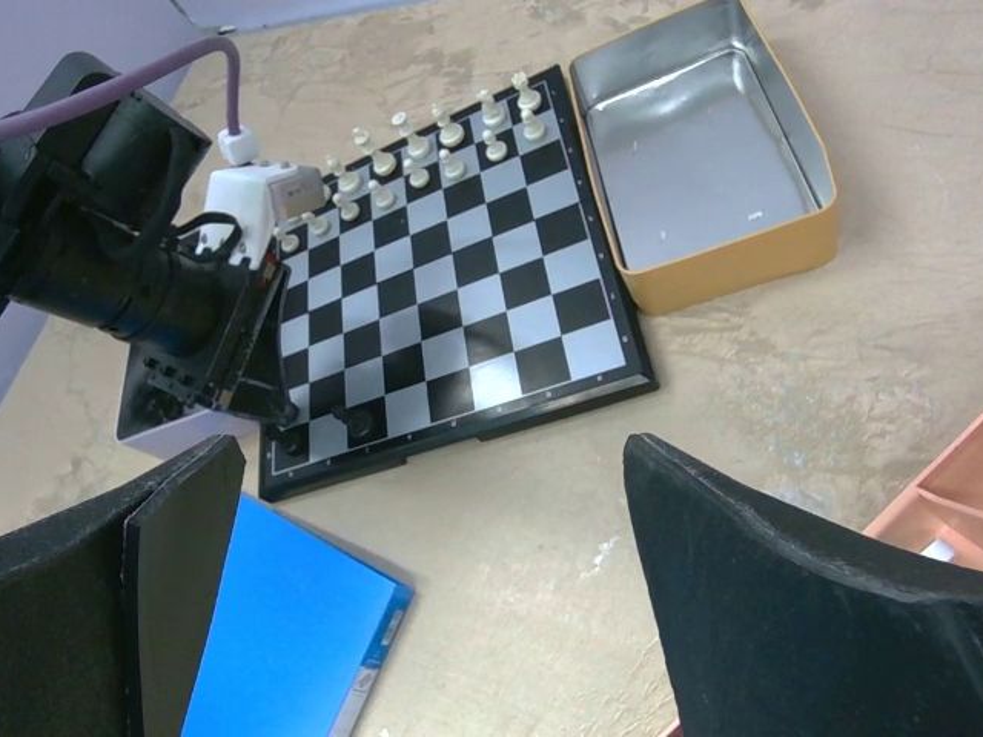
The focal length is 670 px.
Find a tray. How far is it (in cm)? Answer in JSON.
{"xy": [708, 157], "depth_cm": 43.1}
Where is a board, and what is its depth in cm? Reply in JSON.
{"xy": [464, 337], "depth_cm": 44.4}
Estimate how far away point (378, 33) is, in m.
0.670
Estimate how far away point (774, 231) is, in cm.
34.2
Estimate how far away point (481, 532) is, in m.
0.401
